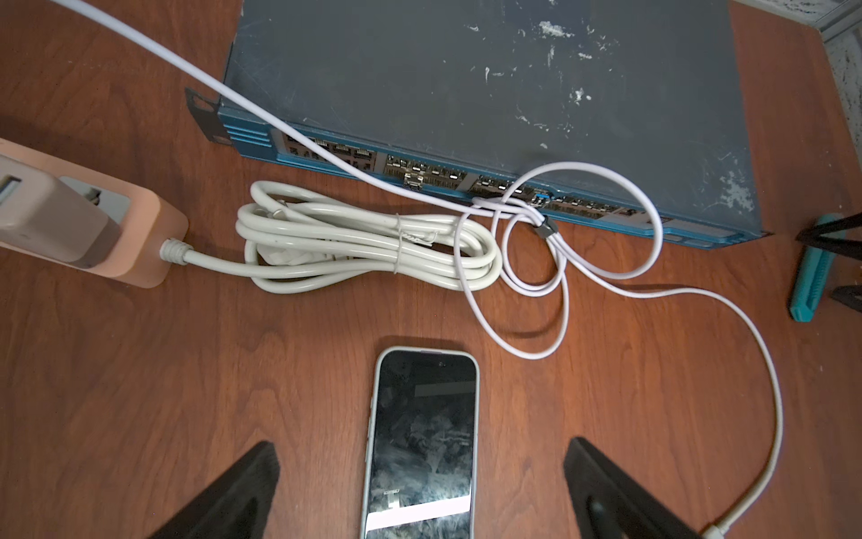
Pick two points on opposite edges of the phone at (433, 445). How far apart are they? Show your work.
Physical size ≈ 7.4 cm
Opposite edges: (367, 442), (476, 448)
Size in the image = √((476 − 367)² + (448 − 442)²) = 109 px
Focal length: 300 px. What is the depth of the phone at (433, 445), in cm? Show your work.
Depth = focal length × physical size ÷ size in the image = 300 × 7.4 ÷ 109 = 20.4 cm
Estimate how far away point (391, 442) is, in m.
0.20
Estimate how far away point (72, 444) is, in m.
0.17
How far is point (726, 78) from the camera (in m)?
0.30
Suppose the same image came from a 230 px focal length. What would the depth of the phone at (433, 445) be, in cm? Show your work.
Depth = focal length × physical size ÷ size in the image = 230 × 7.4 ÷ 109 = 15.6 cm
